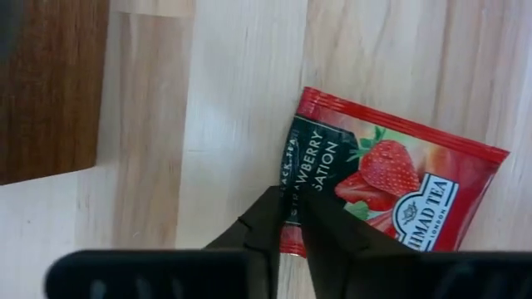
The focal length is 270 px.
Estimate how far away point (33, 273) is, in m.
0.10
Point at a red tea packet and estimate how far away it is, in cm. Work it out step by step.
Position in the image: (407, 174)
Edge pixels: (281, 165), (468, 225)
Apparent size = √((468 - 281)² + (225 - 165)²) = 196 px
Actual size ≈ 6.6 cm
Depth = focal length × actual size / apparent size = 270 × 6.6 / 196 = 9.1 cm
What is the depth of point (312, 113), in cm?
8.9
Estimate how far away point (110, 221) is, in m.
0.10
